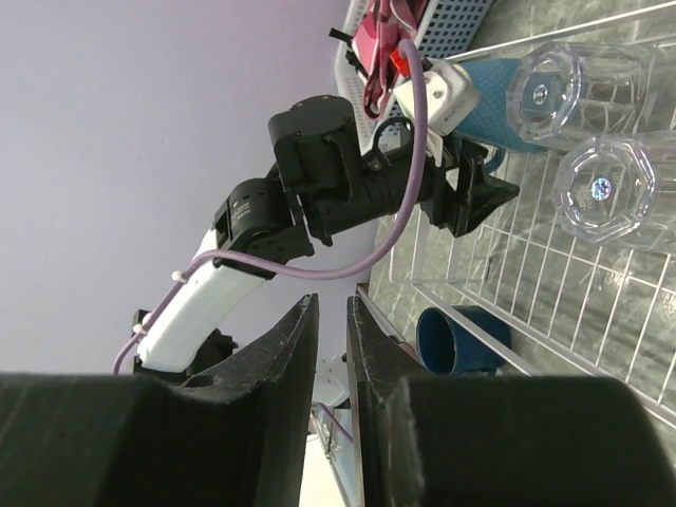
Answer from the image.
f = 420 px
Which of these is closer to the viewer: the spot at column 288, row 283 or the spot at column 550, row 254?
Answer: the spot at column 550, row 254
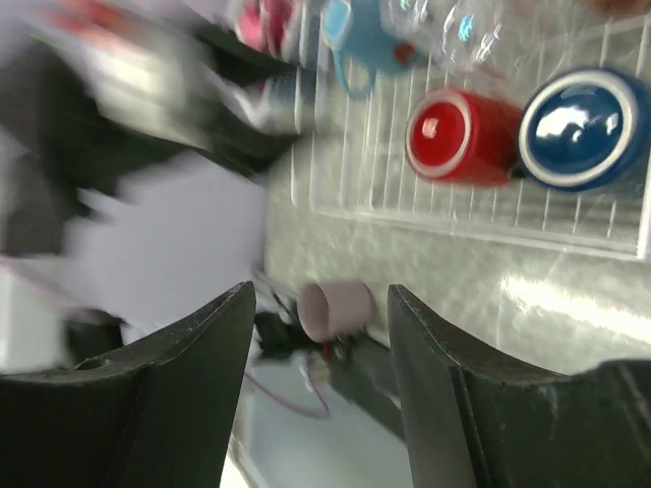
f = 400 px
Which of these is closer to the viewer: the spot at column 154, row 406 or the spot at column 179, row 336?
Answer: the spot at column 154, row 406
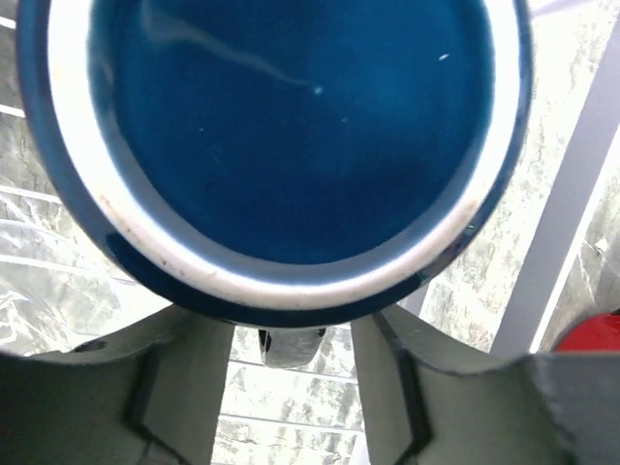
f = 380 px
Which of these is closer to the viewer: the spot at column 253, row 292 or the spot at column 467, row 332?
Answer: the spot at column 253, row 292
